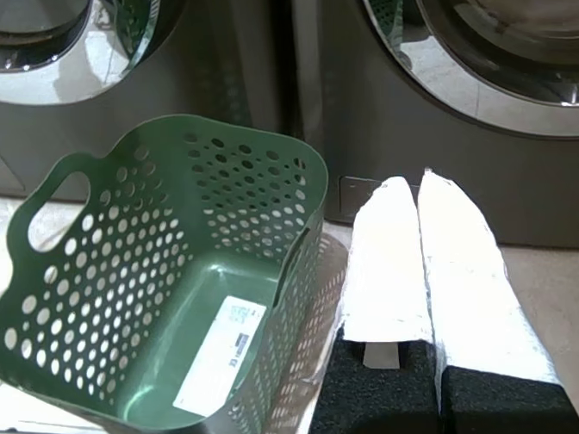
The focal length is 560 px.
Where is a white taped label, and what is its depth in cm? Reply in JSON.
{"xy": [212, 375], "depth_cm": 86.0}
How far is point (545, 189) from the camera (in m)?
0.869
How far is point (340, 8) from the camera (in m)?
0.655
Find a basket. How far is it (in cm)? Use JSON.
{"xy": [189, 243], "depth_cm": 91.4}
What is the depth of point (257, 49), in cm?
76.1
